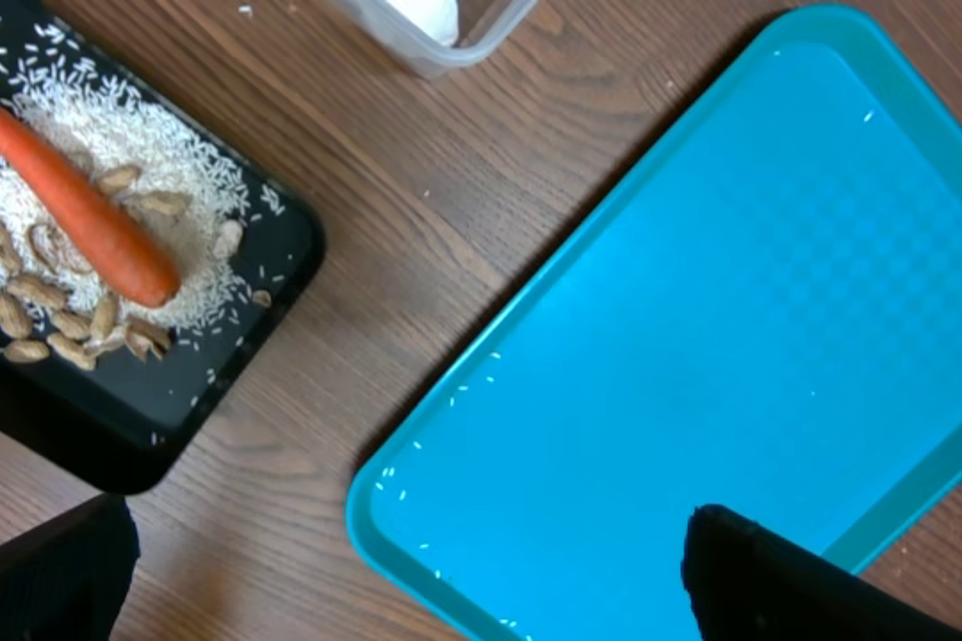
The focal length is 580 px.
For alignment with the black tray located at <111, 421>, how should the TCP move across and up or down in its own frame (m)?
left by 0.172, down by 0.123

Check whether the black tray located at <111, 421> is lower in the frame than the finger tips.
no

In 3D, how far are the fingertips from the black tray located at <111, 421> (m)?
0.290

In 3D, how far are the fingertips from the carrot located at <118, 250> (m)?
0.240

